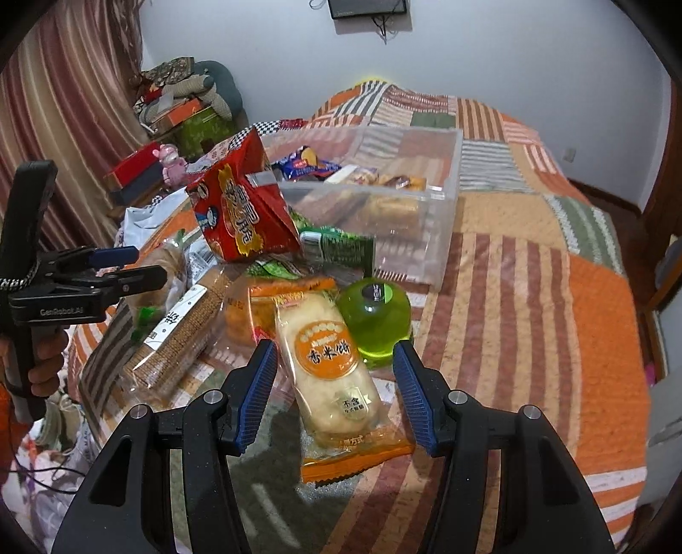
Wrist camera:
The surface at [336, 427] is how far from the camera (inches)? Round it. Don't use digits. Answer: four inches
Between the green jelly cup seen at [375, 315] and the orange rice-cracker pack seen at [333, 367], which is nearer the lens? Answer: the orange rice-cracker pack
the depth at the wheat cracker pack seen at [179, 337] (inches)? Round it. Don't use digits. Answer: six inches
